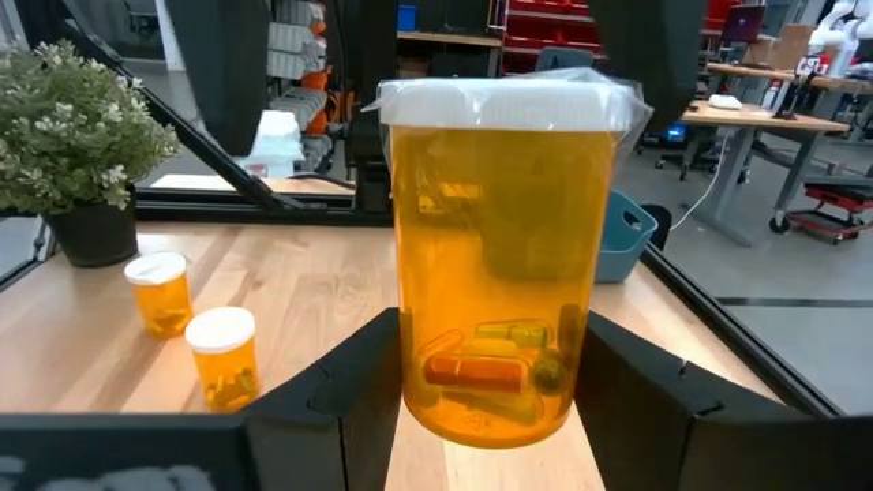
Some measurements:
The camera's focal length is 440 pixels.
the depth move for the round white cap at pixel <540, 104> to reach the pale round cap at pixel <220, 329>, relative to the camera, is farther
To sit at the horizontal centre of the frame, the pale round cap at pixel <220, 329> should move right.
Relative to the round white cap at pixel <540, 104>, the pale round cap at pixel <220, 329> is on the left in the image.
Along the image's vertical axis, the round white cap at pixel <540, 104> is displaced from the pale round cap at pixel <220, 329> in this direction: up.
